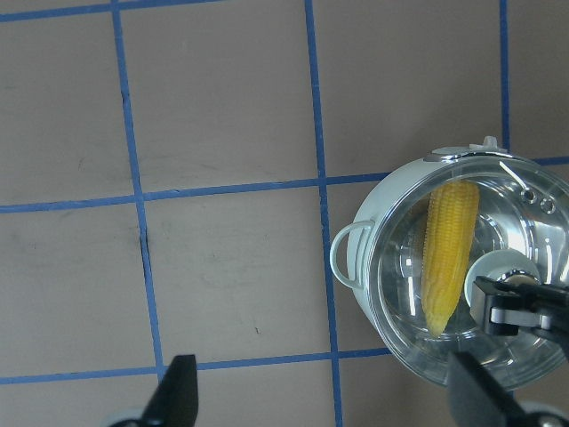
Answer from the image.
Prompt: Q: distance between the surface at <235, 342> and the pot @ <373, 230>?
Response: ~26.9 cm.

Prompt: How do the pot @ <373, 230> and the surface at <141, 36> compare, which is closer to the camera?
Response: The pot @ <373, 230>.

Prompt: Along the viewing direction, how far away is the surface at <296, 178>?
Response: ~53.6 cm.

